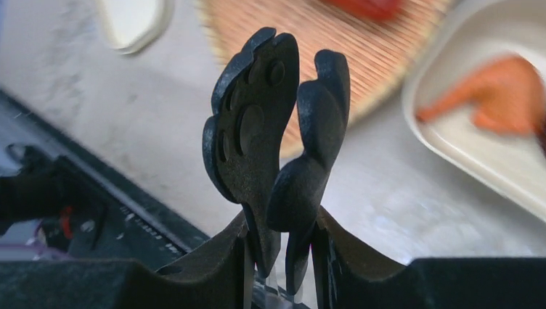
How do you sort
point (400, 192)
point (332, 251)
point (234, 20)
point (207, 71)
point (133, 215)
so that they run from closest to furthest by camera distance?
1. point (332, 251)
2. point (400, 192)
3. point (234, 20)
4. point (207, 71)
5. point (133, 215)

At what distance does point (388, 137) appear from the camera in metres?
0.243

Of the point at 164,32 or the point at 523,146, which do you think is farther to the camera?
the point at 164,32

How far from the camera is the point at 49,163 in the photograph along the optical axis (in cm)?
46.5

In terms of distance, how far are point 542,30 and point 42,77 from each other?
0.590 m

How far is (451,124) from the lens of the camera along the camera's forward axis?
217 millimetres

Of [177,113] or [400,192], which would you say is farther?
[177,113]

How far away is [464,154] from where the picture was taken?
21.5cm

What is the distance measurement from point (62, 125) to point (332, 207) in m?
0.411

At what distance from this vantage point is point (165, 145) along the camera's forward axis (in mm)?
362

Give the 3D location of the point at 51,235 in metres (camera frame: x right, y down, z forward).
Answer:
(-0.318, 0.117, 0.462)

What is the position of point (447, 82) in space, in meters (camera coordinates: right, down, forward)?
(0.125, -0.052, 0.220)

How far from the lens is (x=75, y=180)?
0.436m

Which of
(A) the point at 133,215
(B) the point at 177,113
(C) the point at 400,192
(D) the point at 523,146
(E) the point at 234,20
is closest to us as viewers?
(D) the point at 523,146

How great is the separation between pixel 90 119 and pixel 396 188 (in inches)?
15.53

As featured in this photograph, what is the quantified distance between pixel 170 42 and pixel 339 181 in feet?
0.789

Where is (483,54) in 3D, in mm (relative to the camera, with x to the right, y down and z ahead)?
(145, -69, 210)

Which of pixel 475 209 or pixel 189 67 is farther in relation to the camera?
pixel 189 67

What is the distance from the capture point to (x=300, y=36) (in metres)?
0.270

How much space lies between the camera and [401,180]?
240mm

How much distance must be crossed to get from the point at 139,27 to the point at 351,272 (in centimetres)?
39.0

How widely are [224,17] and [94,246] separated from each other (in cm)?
34.0

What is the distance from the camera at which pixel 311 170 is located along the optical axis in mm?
96
